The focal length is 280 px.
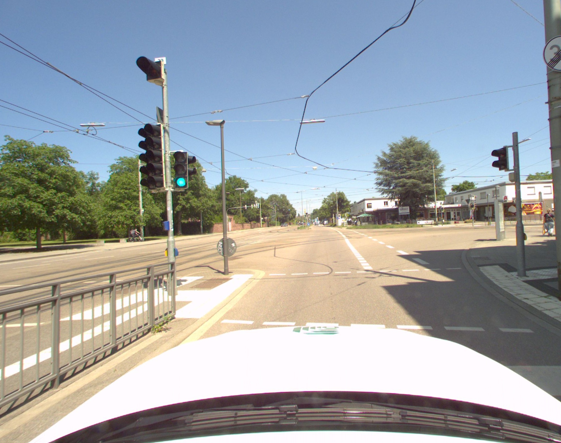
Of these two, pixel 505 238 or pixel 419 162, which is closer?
pixel 505 238

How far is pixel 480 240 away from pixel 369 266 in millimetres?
11000

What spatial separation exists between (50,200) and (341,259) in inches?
992

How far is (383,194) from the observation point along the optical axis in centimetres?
5699

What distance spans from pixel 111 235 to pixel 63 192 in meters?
29.8

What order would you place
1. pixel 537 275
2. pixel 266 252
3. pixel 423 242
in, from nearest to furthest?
pixel 537 275, pixel 266 252, pixel 423 242

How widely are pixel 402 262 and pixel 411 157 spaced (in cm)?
5174

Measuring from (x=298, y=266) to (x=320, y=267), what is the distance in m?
0.90

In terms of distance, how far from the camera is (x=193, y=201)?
47763 millimetres

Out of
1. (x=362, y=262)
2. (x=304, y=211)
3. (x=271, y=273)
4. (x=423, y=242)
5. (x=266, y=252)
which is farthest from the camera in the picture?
(x=304, y=211)

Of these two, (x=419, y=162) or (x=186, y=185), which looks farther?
(x=419, y=162)

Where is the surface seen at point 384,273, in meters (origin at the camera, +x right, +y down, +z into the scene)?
(2.95, 1.45, 7.63)

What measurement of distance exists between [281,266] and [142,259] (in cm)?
857

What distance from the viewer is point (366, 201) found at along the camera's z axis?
70.7 meters

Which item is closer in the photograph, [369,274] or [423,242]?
[369,274]

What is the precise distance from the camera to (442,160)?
55.3m

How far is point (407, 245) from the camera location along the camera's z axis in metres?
14.9

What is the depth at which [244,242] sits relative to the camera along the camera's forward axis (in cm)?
2436

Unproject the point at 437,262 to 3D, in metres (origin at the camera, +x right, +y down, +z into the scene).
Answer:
(5.36, 1.38, 9.09)

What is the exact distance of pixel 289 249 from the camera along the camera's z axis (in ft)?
53.2

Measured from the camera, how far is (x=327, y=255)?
12.3 meters

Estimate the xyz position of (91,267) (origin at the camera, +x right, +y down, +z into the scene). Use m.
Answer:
(-7.85, 1.92, 13.01)

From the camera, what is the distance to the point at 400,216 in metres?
65.8
